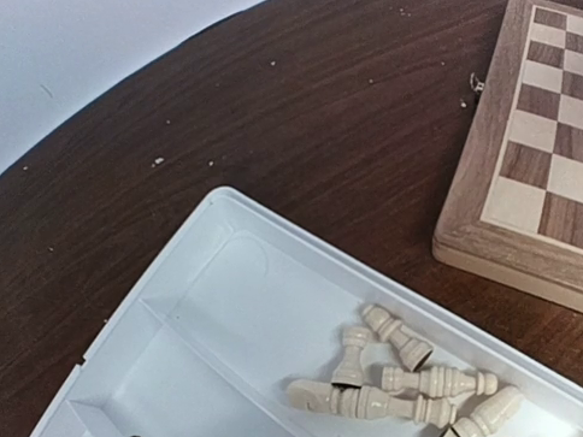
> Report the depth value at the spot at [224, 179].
30.3 centimeters.
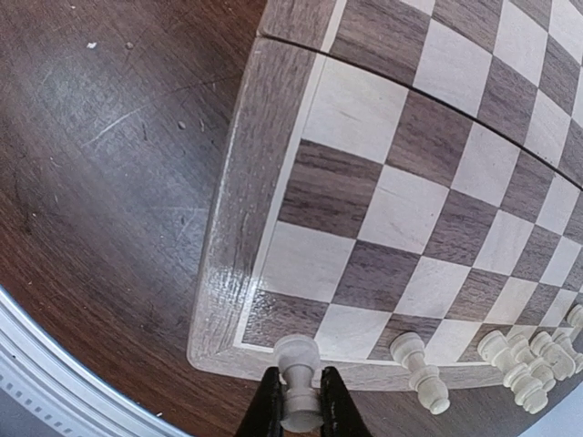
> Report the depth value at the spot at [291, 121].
9.7 centimeters.
